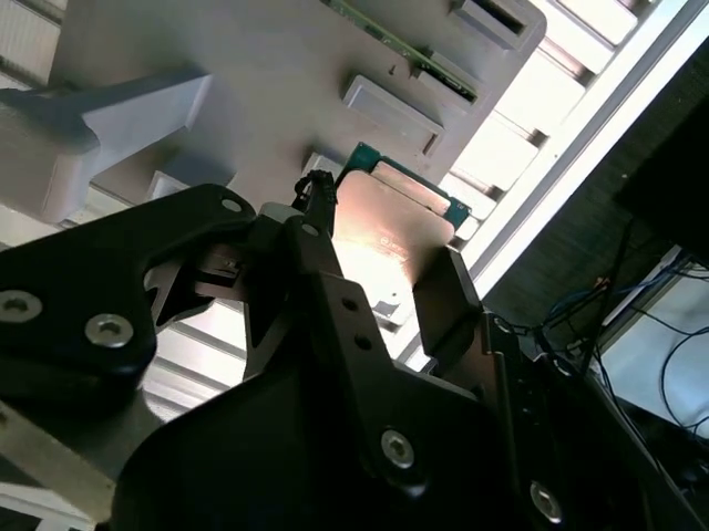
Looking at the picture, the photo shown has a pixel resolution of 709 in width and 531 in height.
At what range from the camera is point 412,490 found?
2.40 inches

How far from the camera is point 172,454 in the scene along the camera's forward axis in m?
0.057

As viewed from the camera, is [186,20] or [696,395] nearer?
[186,20]

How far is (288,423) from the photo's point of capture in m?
0.069

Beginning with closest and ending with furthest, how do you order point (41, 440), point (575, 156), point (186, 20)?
1. point (41, 440)
2. point (186, 20)
3. point (575, 156)

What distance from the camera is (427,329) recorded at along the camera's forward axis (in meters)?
0.146

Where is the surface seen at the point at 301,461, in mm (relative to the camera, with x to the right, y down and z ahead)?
(-7, 29, 64)

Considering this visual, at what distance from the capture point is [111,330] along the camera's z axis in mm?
67

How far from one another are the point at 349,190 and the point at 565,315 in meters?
1.171

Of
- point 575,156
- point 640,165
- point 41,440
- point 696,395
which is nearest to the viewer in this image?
point 41,440

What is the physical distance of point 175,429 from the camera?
6.1 cm

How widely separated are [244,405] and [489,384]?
55 mm

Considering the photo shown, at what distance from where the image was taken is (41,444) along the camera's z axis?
0.199 ft

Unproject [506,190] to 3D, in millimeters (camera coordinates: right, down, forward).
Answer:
(96, -45, 274)

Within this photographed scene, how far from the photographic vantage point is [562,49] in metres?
0.235

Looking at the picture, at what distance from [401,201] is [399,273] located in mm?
28

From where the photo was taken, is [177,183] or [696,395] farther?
[696,395]

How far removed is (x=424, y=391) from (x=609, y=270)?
1340 mm

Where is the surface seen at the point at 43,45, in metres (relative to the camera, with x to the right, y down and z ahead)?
(-0.167, -0.117, 0.235)

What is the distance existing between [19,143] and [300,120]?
15.2 centimetres

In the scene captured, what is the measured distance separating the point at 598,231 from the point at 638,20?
1.069 meters

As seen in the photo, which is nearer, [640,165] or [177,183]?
[177,183]

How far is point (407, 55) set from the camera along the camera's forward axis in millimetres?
221
